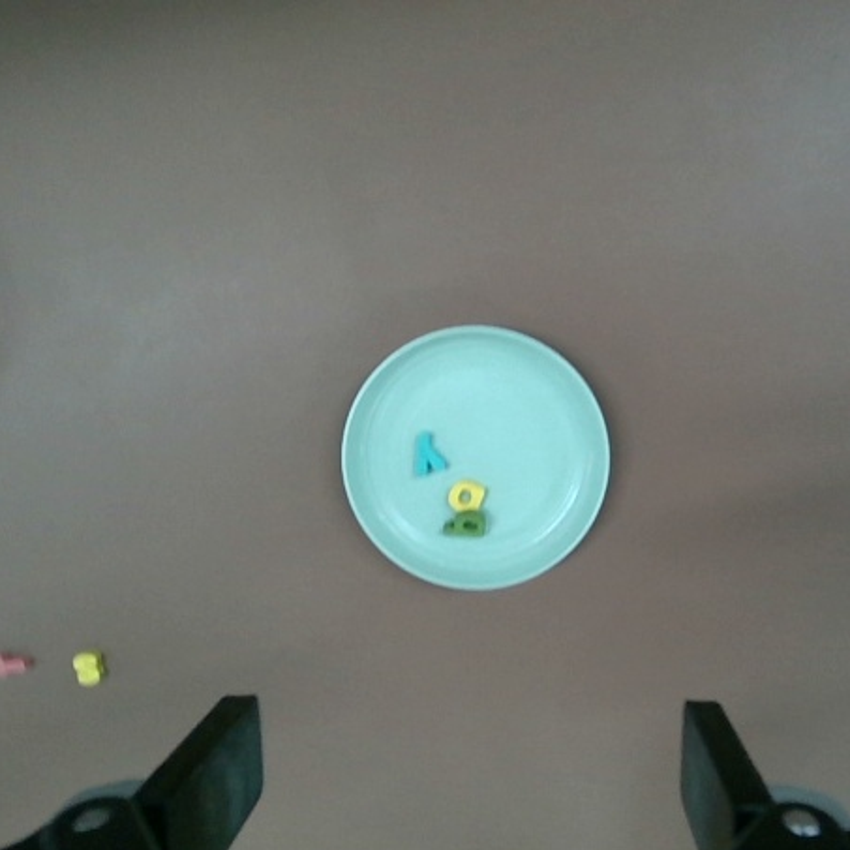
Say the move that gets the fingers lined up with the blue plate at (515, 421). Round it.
Right by 1 centimetre, then up by 4 centimetres.
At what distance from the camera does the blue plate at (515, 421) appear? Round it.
Around 55 centimetres.
